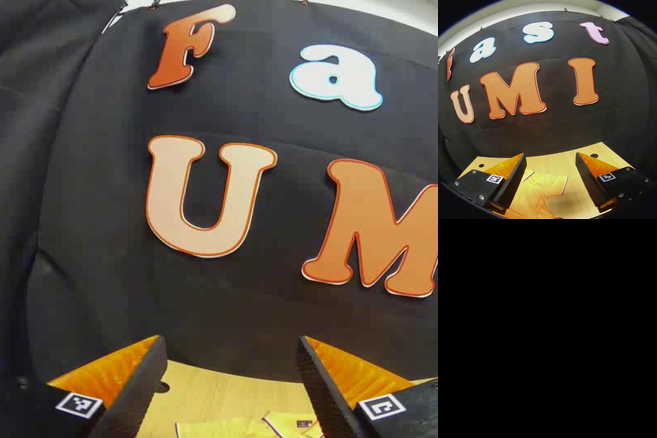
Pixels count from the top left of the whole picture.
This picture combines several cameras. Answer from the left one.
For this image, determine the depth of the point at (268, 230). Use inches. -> Depth: 23.6 in.
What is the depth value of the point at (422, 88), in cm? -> That's 45.7 cm.
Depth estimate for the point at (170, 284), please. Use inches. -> It's roughly 27.0 in from the lens.
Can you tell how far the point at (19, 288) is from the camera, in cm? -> Close to 54.7 cm.
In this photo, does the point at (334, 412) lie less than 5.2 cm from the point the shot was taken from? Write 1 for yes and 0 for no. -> 0
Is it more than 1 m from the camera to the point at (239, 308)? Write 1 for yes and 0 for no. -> 0
